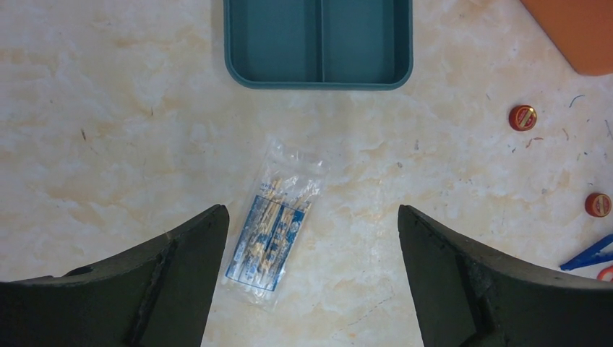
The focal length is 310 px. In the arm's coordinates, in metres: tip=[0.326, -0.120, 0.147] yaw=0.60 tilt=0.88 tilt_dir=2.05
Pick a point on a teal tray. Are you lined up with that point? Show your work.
Teal tray: pixel (305, 43)
Spot straight below the gripper: (290, 195)
Error right in the picture ≈ 0.012 m
Error up in the picture ≈ 0.135 m
Picture right, in the arm's axes = (cos(yaw), sin(yaw)) = (cos(0.60), sin(0.60)) = (0.825, 0.565)
Picture up, in the arm's axes = (-sin(yaw), cos(yaw)) = (-0.565, 0.825)
Move = error right * picture right + error up * picture up = 0.012 * (0.825, 0.565) + 0.135 * (-0.565, 0.825) = (-0.066, 0.118) m
New position = tip + move = (0.326, -0.120) + (-0.066, 0.118) = (0.260, -0.002) m
Length of the move = sqrt((-0.066)^2 + 0.118^2) = 0.135 m
Lined up (within 0.02 m)? 0.135 >= 0.02, so no
